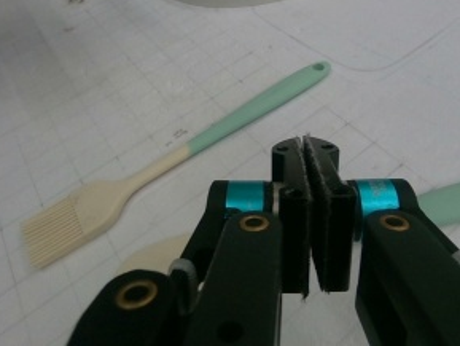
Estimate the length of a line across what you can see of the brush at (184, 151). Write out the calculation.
Actual span ≈ 20.2 cm
Endpoints: (27, 249), (327, 63)
Span in pixels = √((327 − 27)² + (249 − 63)²) = 353 px
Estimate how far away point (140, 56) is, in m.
0.271
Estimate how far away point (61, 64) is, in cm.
28.2
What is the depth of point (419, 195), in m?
0.168
